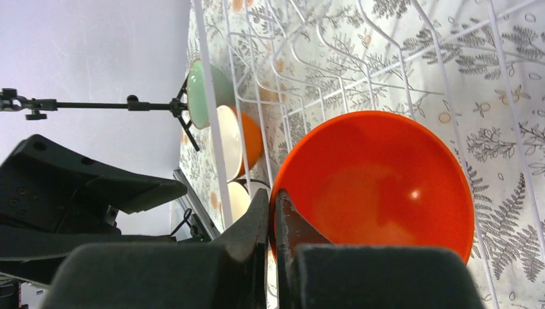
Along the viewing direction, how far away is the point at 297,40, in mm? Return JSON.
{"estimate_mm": 352}

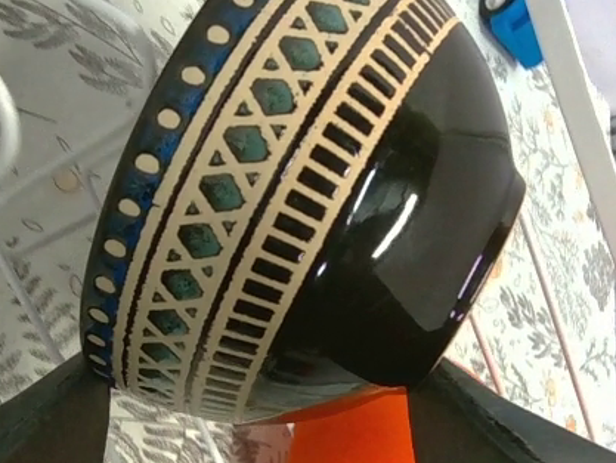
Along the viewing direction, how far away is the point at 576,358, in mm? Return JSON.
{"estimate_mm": 461}

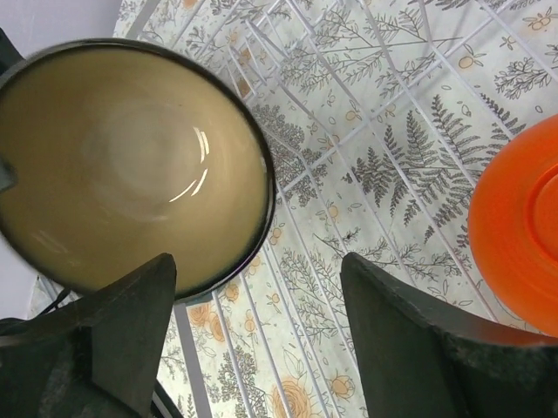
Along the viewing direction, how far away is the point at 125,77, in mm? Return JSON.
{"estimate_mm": 144}

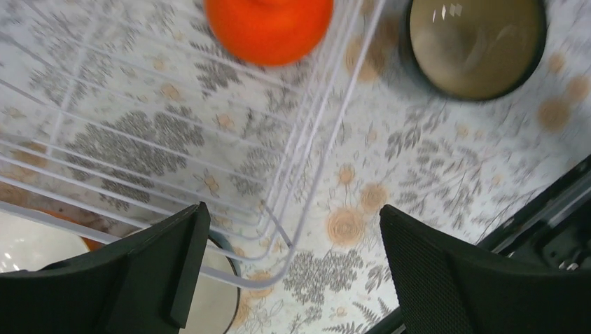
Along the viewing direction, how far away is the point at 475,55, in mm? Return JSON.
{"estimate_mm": 290}

